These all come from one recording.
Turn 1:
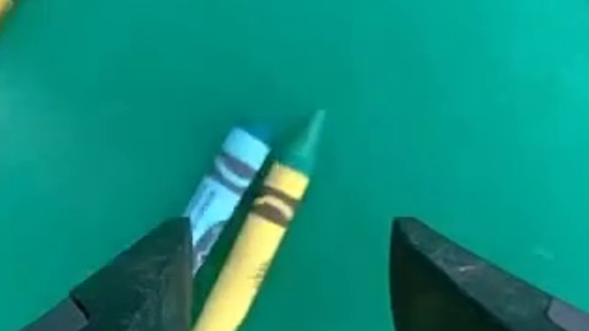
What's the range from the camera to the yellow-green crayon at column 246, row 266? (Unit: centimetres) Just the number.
12.5
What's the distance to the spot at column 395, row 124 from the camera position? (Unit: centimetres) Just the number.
13.3
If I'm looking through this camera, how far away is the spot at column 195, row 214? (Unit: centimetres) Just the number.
12.5
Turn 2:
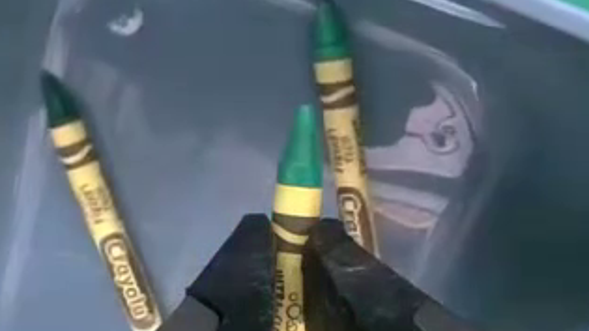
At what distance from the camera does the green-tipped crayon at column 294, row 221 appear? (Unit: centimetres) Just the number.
10.4
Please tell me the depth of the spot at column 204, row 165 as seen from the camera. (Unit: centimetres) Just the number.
15.9
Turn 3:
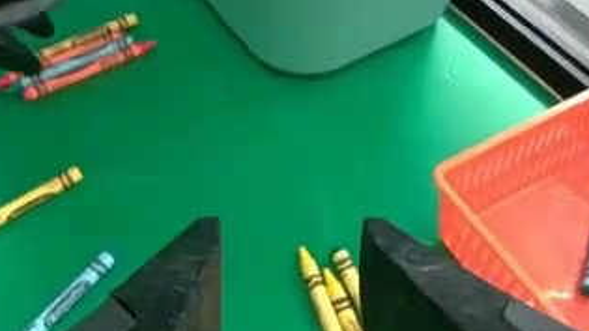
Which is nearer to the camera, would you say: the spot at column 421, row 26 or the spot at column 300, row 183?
spot at column 300, row 183
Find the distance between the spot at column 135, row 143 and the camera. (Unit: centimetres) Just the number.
36.0
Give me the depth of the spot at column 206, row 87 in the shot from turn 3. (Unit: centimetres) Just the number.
39.0
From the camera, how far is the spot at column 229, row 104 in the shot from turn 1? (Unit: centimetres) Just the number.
13.2
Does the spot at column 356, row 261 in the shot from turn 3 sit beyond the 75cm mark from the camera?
no
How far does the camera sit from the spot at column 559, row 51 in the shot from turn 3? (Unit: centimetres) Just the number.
40.9
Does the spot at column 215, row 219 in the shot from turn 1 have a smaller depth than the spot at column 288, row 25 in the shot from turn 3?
yes
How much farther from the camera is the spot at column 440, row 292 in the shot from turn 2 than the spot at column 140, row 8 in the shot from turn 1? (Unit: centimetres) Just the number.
3.2
